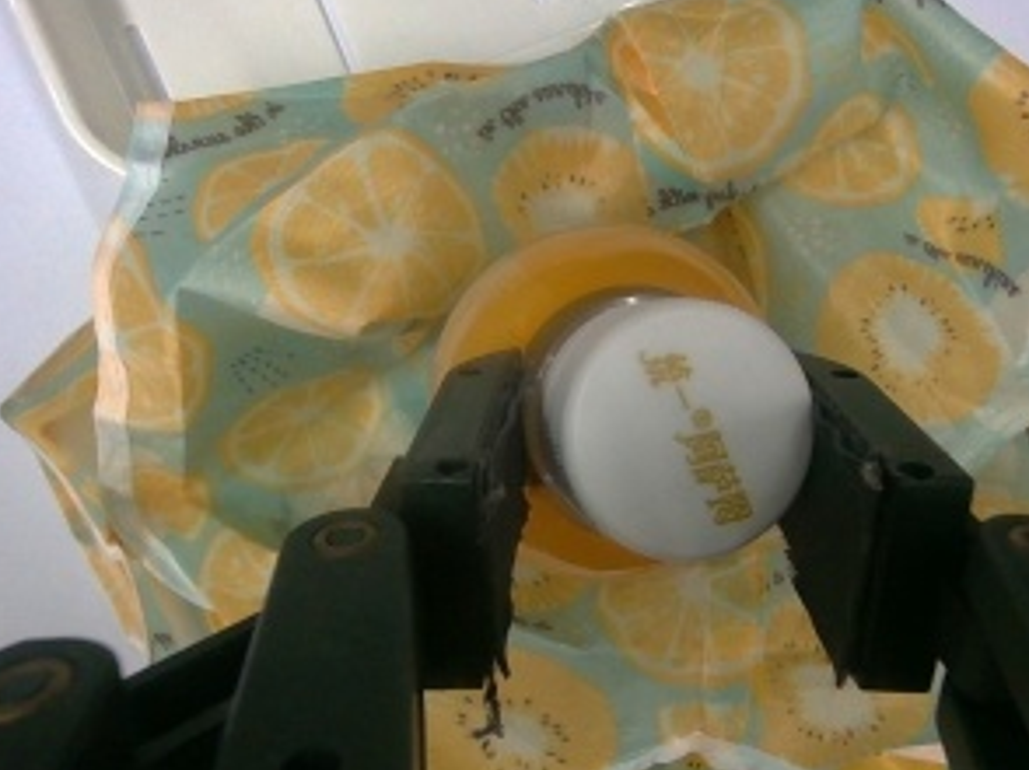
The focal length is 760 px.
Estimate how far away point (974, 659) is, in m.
0.072
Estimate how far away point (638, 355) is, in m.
0.090
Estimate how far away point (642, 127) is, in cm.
18.2
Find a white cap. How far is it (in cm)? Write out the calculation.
Location: (673, 393)
Opposite edges: (544, 428), (810, 428)
Size in the image = 810 − 544 = 266 px
Physical size ≈ 3.3 cm
Depth = focal length × physical size ÷ size in the image = 760 × 3.3 ÷ 266 = 9.4 cm
